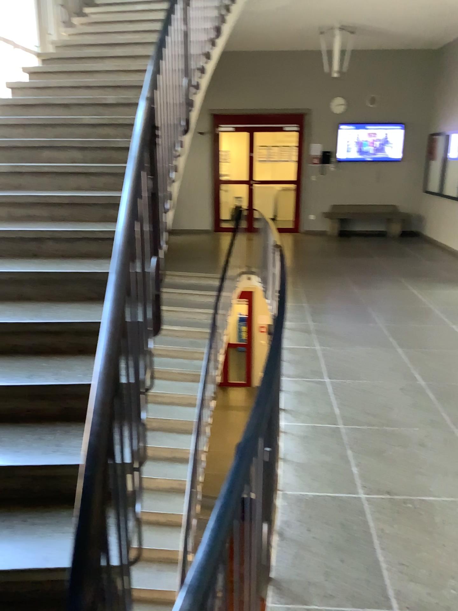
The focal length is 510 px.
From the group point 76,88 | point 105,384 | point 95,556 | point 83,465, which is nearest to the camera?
point 83,465

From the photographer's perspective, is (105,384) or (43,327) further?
(43,327)

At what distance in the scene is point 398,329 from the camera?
4852 mm

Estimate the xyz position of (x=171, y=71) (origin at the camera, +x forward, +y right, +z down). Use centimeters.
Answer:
(288, -32, -129)

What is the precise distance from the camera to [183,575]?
1.23 m

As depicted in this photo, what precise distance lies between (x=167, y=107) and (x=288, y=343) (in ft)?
7.85

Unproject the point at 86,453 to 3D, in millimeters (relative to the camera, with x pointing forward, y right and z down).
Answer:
(978, -274, 298)

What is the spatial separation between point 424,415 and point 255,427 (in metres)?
1.91

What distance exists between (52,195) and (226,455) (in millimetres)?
2350

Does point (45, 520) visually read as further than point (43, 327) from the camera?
No

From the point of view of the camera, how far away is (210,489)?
1.18 meters

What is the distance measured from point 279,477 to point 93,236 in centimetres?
160

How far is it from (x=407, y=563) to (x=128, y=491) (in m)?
1.38

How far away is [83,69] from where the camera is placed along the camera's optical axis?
4.32m

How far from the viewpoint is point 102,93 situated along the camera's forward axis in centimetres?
410

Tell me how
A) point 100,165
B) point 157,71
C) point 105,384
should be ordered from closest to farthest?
1. point 105,384
2. point 157,71
3. point 100,165

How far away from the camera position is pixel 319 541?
2.19m

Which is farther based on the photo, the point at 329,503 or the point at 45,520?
the point at 329,503

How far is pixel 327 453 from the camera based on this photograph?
2846mm

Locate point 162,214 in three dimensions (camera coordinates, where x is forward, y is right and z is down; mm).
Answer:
(2854, -370, -472)

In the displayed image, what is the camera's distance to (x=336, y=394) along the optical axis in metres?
3.57

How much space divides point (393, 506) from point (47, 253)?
2156 mm

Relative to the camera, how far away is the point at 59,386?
204 cm
